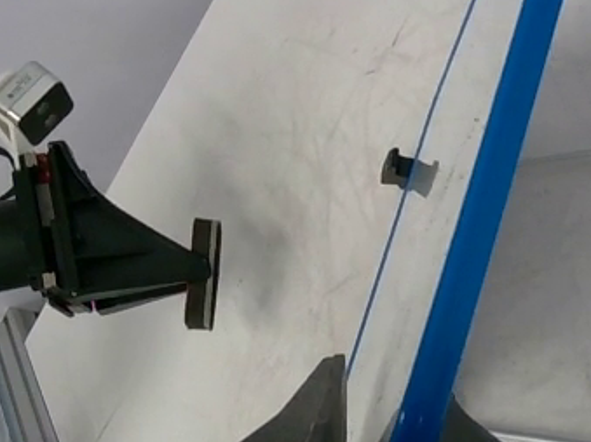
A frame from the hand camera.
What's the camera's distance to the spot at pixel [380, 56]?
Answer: approximately 19.4 inches
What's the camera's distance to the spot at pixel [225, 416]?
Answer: approximately 19.7 inches
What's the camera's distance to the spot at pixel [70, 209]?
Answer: approximately 17.3 inches
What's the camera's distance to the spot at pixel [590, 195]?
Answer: approximately 13.5 inches
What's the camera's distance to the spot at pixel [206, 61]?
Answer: approximately 26.2 inches
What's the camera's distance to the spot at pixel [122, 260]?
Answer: approximately 17.4 inches
